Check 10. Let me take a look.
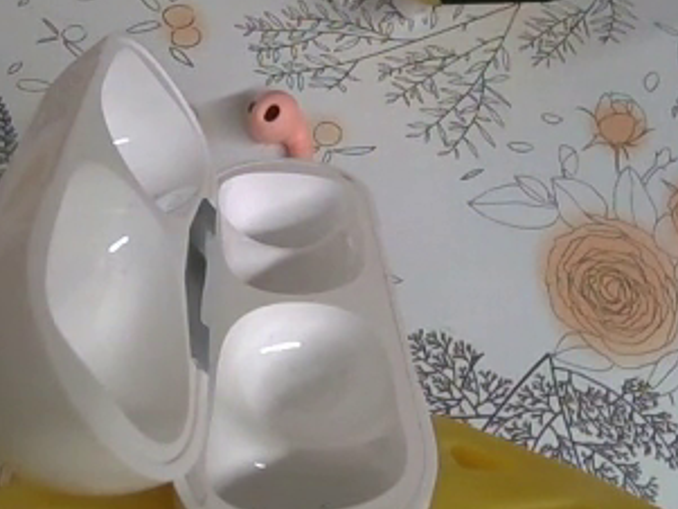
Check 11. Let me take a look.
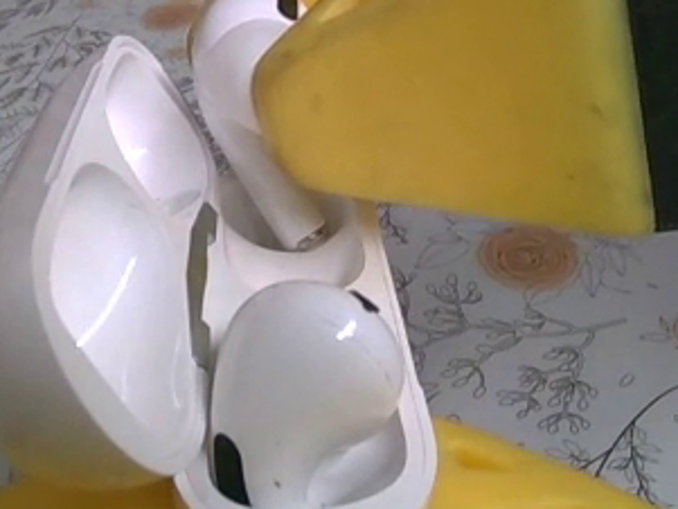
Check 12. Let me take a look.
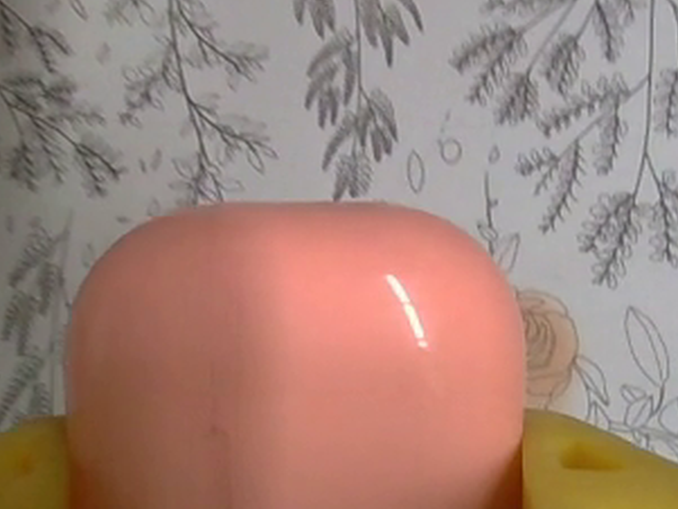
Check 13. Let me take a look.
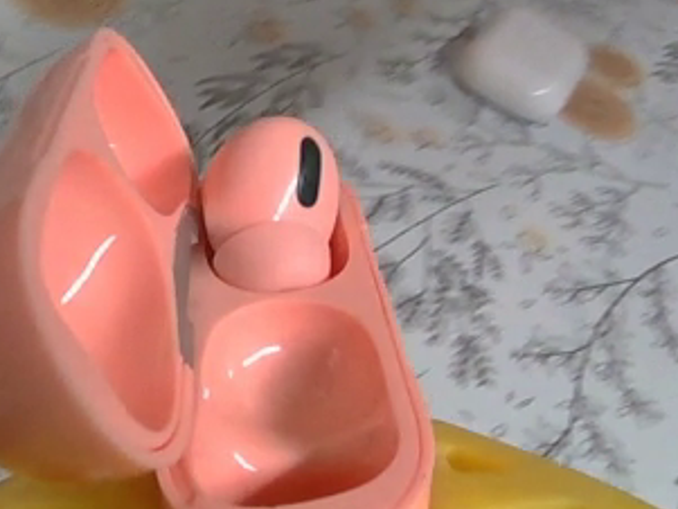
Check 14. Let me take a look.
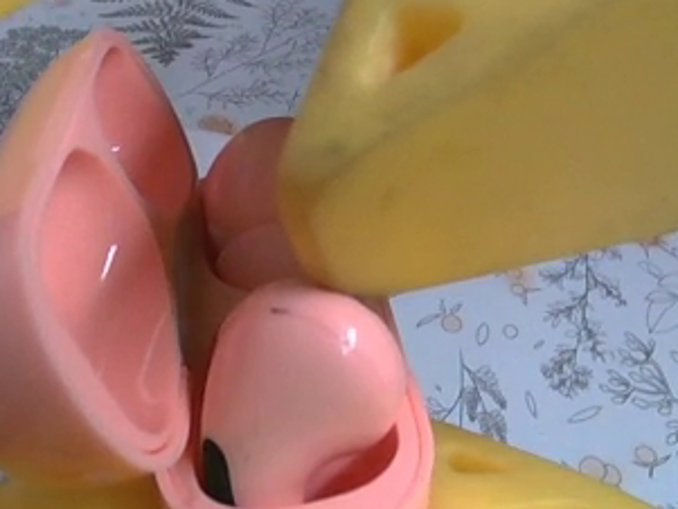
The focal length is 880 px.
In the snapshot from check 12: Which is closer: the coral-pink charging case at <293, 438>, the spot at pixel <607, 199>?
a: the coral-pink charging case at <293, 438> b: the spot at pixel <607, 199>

a: the coral-pink charging case at <293, 438>

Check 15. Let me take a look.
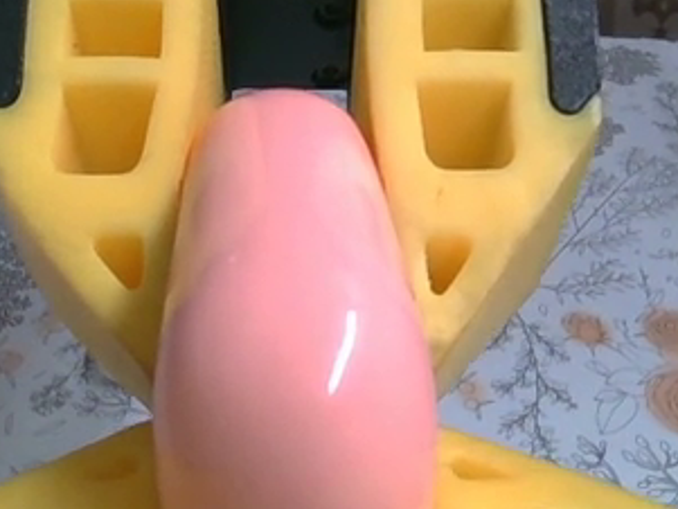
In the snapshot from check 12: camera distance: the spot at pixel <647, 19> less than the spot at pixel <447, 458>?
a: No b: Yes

a: No

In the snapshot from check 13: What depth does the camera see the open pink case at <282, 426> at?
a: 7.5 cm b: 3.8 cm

a: 7.5 cm

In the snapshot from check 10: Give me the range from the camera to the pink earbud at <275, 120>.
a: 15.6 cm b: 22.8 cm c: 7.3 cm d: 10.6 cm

b: 22.8 cm

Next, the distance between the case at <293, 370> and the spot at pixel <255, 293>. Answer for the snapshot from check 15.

0.6 cm

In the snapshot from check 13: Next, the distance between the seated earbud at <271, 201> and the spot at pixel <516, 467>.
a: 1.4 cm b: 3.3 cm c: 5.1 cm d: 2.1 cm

b: 3.3 cm

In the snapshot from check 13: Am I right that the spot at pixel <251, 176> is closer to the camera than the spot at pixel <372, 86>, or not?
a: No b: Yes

b: Yes

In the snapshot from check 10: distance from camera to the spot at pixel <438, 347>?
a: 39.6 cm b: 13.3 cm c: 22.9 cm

c: 22.9 cm

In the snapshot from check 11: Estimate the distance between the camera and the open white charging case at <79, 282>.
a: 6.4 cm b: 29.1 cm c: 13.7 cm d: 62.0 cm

a: 6.4 cm

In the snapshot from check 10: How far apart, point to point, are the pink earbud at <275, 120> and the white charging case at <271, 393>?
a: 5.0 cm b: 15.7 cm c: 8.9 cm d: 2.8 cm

b: 15.7 cm

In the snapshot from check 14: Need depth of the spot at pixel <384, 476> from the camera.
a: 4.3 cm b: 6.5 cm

b: 6.5 cm

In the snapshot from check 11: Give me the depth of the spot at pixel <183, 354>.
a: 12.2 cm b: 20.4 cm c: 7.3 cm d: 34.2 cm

c: 7.3 cm

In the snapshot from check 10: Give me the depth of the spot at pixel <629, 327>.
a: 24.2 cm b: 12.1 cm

a: 24.2 cm

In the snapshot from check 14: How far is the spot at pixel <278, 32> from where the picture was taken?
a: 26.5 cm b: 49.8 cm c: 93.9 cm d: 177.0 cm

b: 49.8 cm

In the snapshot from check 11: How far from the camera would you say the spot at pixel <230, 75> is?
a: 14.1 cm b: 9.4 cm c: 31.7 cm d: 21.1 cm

b: 9.4 cm

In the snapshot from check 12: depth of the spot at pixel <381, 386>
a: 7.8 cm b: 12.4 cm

a: 7.8 cm

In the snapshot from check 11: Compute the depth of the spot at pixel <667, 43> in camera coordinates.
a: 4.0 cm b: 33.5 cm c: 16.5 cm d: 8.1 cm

d: 8.1 cm

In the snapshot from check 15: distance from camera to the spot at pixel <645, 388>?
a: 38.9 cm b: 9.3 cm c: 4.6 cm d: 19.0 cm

a: 38.9 cm

